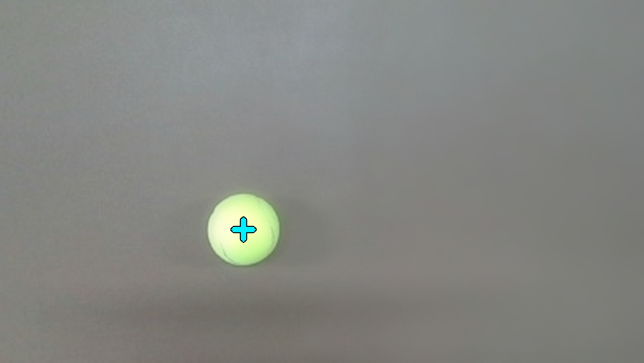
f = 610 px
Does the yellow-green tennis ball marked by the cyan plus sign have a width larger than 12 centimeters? No.
